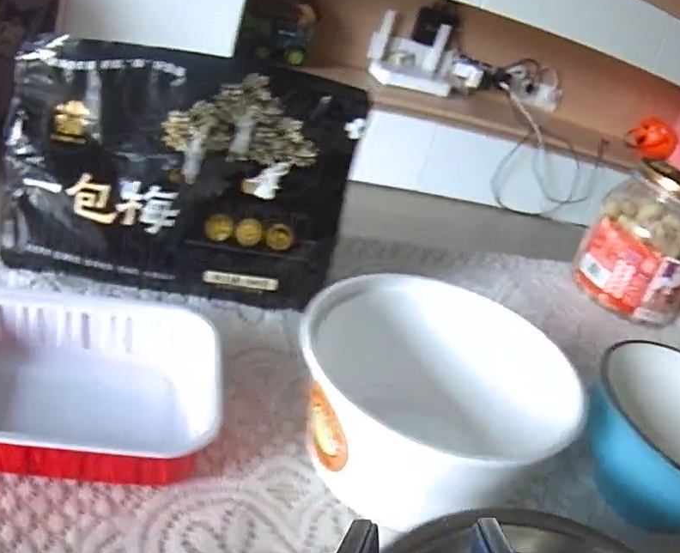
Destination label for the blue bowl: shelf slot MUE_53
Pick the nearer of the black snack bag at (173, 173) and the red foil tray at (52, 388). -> The red foil tray.
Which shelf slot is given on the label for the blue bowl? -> The blue bowl should go to shelf slot MUE_53.
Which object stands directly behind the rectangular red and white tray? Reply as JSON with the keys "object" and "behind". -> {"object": "black bag with a gold tree design", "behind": "red and white tray"}
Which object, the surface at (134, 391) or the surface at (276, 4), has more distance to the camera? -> The surface at (276, 4).
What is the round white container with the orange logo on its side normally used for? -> Holding food
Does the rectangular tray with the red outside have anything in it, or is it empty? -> It is empty
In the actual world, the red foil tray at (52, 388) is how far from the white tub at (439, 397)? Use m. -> 0.234 m.
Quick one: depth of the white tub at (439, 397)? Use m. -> 0.394 m.
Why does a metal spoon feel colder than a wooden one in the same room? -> Metal conducts heat away from your hand faster than wood does.
